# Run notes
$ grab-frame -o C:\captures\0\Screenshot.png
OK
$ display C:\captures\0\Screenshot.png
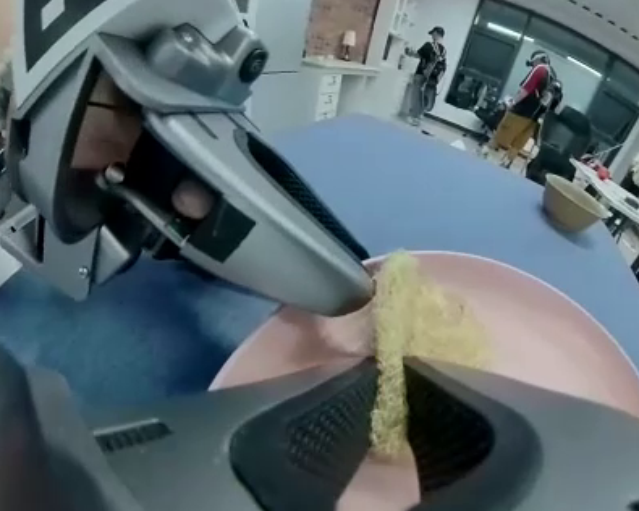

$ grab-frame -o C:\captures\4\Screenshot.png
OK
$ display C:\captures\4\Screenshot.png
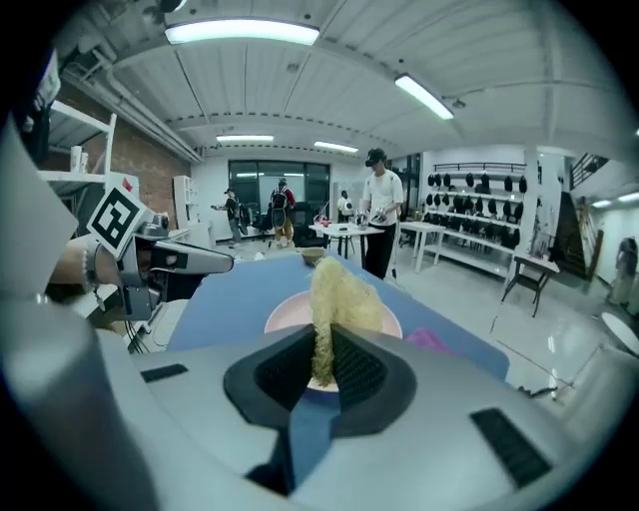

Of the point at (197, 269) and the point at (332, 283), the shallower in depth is the point at (332, 283).
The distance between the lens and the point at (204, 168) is 340 centimeters.
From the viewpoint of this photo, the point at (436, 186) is 255 centimeters away.
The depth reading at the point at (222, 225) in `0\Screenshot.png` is 8 centimeters.
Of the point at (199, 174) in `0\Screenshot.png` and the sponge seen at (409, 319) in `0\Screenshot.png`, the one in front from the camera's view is the point at (199, 174) in `0\Screenshot.png`.
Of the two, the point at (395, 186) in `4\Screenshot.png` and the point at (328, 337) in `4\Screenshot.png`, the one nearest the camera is the point at (328, 337) in `4\Screenshot.png`.
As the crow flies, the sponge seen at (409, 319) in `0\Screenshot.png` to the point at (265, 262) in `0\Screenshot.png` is 7 centimeters.
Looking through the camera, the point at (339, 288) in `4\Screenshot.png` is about 11 centimeters away.
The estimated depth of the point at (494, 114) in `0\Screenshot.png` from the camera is 297 centimeters.
